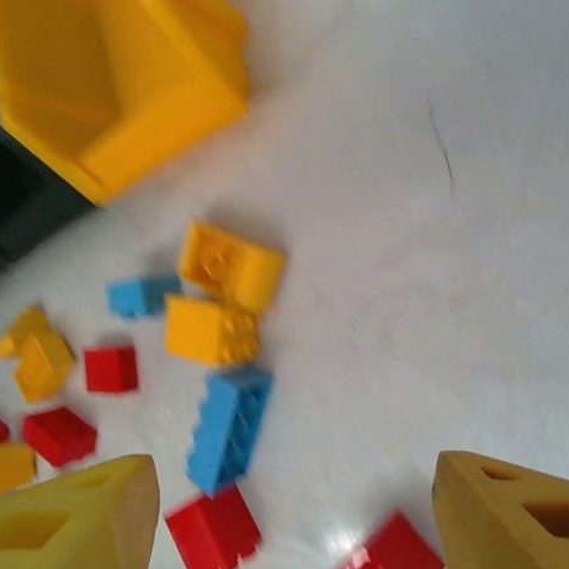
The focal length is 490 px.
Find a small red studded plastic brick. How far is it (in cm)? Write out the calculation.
Position in the image: (58, 434)
Edge pixels: (34, 415), (85, 456)
Size in pixels = √((85 − 34)² + (456 − 415)²) = 65 px
Real size ≈ 4.9 cm
Depth = focal length × real size / size in pixels = 490 × 4.9 / 65 = 36.9 cm
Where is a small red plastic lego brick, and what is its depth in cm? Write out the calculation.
Position in the image: (213, 530)
Edge pixels: (179, 552), (251, 516)
Size in pixels = √((251 − 179)² + (552 − 516)²) = 80 px
Real size ≈ 4.3 cm
Depth = focal length × real size / size in pixels = 490 × 4.3 / 80 = 26.3 cm
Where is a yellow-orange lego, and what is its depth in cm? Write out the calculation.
Position in the image: (211, 333)
Edge pixels: (167, 326), (257, 340)
Size in pixels = √((257 − 167)² + (340 − 326)²) = 91 px
Real size ≈ 4.9 cm
Depth = focal length × real size / size in pixels = 490 × 4.9 / 91 = 26.4 cm
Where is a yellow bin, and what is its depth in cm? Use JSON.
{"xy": [107, 86], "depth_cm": 31.7}
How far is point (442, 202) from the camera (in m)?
0.209
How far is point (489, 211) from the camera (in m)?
0.199
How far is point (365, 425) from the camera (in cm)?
23.5
